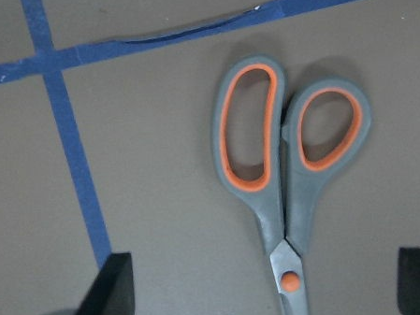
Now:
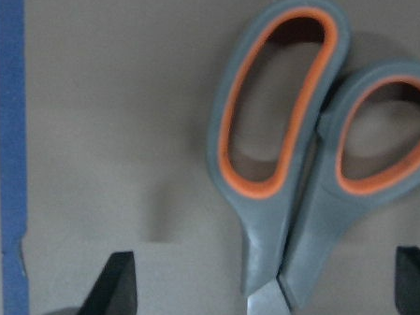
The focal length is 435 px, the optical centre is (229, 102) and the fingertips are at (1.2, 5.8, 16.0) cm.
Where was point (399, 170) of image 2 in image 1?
[342, 147]
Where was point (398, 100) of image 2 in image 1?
[330, 101]
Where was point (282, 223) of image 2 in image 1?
[277, 201]
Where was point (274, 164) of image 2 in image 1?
[262, 166]
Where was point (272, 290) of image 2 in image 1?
[284, 247]
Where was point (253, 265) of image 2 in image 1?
[266, 234]
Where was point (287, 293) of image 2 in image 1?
[294, 246]
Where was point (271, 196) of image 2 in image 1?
[265, 187]
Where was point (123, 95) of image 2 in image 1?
[153, 149]
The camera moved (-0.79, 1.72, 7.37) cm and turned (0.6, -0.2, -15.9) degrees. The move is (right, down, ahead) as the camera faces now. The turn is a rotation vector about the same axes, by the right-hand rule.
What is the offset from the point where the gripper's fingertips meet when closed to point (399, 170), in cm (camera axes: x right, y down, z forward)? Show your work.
Match in image 1: (342, 147)
Lens distortion: small
Without the rotation = (342, 147) rotated by (-0.6, 0.2, 15.9) degrees = (326, 181)
Disparity in x = 326 - 399 = -73 px
Pixels from centre = 326 - 229 = 97 px
Depth = (focal length · move right - pixels from centre · move ahead) / disparity = (435 · (-0.79) - 97 · 7.37) / (-73) = (-343.65 - 714.89) / (-73) = -1058.54 / (-73) = 14.5 cm
Right of the camera = (x - centre x) · depth / focal length = (399 - 229) · 14.5 / 435 = 5.7 cm
Down from the camera = (y - centre y) · depth / focal length = (170 - 102) · 14.5 / 435 = 2.3 cm
From the fingertips = (right, down, depth) - fingertips = (5.7, 2.3, 14.5) - (1.2, 5.8, 16.0) = (4.5, -3.5, -1.5) cm
If I closed now, would that point be between the fingertips? no
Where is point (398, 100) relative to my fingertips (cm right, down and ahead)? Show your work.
Match in image 1: (330, 101)
Lens distortion: small
Without the rotation = (330, 101) rotated by (-0.6, 0.2, 15.9) degrees = (327, 133)
Disparity in x = 327 - 398 = -71 px
Pixels from centre = 327 - 229 = 98 px
Depth = (focal length · move right - pixels from centre · move ahead) / disparity = (435 · (-0.79) - 98 · 7.37) / (-71) = (-343.65 - 722.26) / (-71) = -1065.91 / (-71) = 15.0 cm
Right of the camera = (x - centre x) · depth / focal length = (398 - 229) · 15.0 / 435 = 5.8 cm
Down from the camera = (y - centre y) · depth / focal length = (100 - 102) · 15.0 / 435 = -0.1 cm
From the fingertips = (right, down, depth) - fingertips = (5.8, -0.1, 15.0) - (1.2, 5.8, 16.0) = (4.6, -5.9, -1.0) cm
If I closed now, would that point be between the fingertips? no
